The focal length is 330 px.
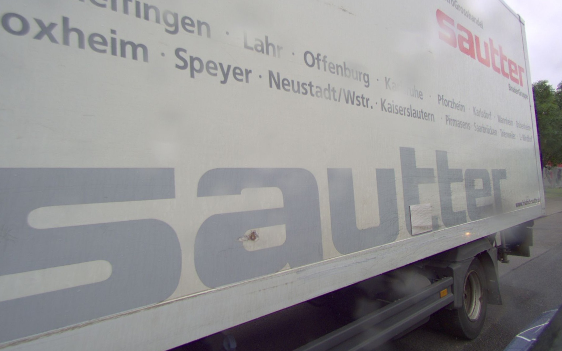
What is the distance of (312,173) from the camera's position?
6.67 ft

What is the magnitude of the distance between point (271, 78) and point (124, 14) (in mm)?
706

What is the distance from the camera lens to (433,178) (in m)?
2.53

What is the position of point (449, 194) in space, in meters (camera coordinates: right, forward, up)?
(1.33, 2.65, -0.14)

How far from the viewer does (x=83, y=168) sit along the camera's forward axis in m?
1.20

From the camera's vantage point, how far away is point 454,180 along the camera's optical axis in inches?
107

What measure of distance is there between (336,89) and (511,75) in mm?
3551

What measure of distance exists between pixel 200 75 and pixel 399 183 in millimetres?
1435

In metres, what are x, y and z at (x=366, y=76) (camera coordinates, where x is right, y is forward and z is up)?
(0.45, 1.75, 0.51)

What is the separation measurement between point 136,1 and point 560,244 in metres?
10.1

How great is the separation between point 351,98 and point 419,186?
1009 mm

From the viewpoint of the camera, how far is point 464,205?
2.85 m

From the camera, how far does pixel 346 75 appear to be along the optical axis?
1762 mm

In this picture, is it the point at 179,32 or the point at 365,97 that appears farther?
the point at 365,97

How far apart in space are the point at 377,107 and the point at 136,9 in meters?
1.25

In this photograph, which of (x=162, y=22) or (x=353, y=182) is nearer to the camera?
(x=162, y=22)

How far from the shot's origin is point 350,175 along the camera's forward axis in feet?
6.00

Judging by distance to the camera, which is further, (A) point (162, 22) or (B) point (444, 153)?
(B) point (444, 153)

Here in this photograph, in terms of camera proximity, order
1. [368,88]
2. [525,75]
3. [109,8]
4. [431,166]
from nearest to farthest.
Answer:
1. [109,8]
2. [368,88]
3. [431,166]
4. [525,75]

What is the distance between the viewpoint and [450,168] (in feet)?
8.78

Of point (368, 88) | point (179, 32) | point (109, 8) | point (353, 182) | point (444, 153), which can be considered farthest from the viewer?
point (444, 153)

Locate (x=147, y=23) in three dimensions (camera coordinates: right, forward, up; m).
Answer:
(-0.47, 1.13, 0.52)

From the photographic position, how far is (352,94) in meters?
1.73
